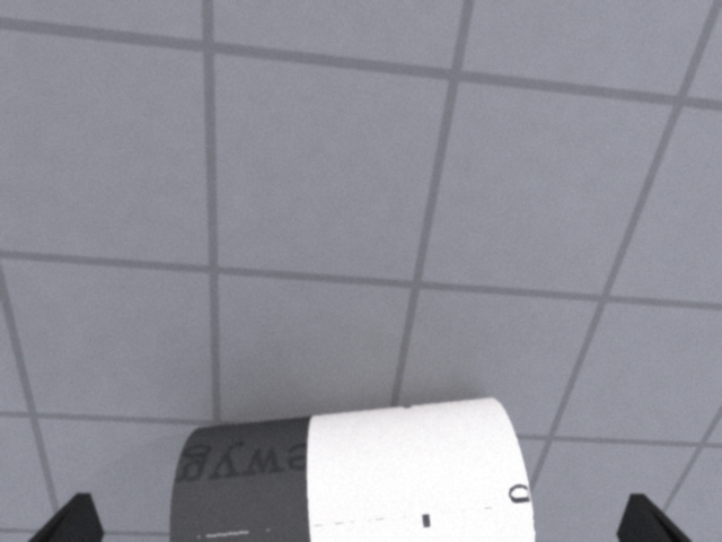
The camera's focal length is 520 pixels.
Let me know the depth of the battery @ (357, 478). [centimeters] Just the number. 8.9
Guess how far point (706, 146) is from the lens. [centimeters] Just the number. 8.9
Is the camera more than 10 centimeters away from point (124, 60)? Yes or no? No.
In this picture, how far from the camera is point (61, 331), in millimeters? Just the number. 100
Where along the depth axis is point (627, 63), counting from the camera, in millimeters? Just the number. 82
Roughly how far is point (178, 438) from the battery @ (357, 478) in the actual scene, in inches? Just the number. 1.9
